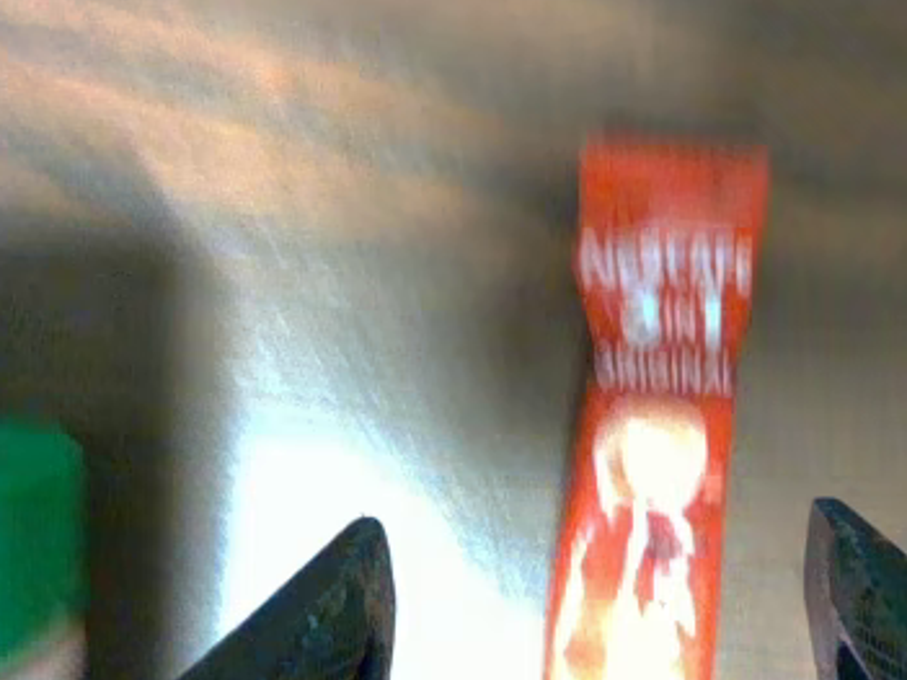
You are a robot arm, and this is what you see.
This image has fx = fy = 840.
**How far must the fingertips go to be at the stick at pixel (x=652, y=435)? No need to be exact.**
approx 5 centimeters

